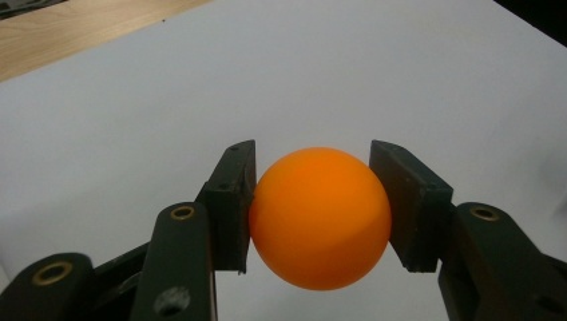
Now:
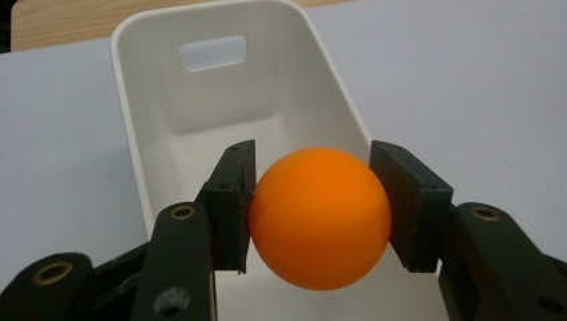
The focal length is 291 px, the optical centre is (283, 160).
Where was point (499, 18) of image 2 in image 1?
[271, 19]
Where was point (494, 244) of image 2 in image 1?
on the gripper
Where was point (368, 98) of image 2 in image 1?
[123, 158]
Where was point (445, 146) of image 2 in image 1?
hidden
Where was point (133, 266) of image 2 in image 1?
on the gripper
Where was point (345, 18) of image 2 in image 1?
[91, 65]
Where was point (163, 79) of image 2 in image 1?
out of view
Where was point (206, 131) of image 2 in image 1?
out of view
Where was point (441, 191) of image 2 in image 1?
on the gripper
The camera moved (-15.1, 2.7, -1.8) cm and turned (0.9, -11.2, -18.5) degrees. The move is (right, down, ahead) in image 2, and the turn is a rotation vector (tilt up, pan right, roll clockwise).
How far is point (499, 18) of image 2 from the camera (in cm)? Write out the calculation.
Match in image 1: (271, 19)
Lens distortion: small
Corrected for the turn = (271, 19) rotated by (-0.9, 11.2, 18.5) degrees = (373, 34)
Disparity in x = 373 − 499 = -126 px
Pixels from centre = 373 − 283 = 90 px
Depth = (focal length × move right − pixels from centre × move ahead) ÷ disparity = (291 × (-15.1) − 90 × (-1.8)) ÷ (-126) = (-4394.1 − (-162)) ÷ (-126) = -4232.1 ÷ (-126) = 33.6 cm
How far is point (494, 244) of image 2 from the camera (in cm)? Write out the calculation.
Match in image 1: it moves with the camera, so can't triangulate
Estimated depth ≈ 6.2 cm
